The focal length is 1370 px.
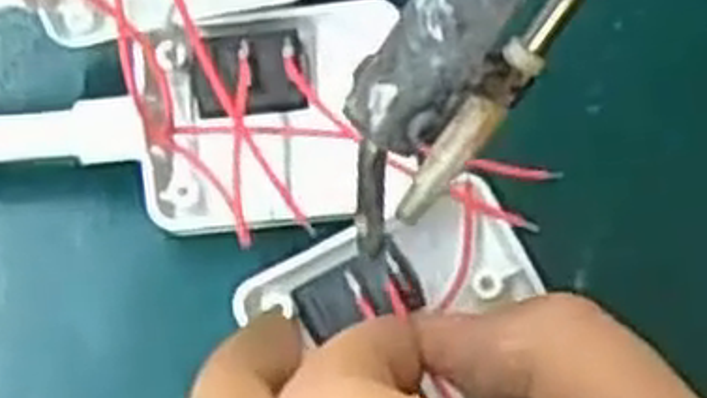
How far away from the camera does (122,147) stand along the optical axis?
0.782ft

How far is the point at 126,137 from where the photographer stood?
238 mm

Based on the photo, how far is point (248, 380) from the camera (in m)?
0.197

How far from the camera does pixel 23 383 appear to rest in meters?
0.236

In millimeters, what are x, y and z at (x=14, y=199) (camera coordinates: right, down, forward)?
(-61, 0, 244)

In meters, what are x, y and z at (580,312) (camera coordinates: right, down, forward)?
(0.033, 0.017, 0.200)

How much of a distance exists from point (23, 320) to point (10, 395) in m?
0.014

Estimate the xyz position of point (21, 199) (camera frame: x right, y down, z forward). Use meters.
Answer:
(-0.060, 0.000, 0.244)

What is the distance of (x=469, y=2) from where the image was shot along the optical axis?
0.181 metres

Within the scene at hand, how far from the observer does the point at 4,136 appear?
9.40 inches

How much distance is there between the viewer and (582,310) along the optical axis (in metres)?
0.200

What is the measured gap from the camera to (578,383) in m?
0.193

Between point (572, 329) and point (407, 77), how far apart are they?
0.044 meters

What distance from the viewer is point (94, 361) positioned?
23.8cm
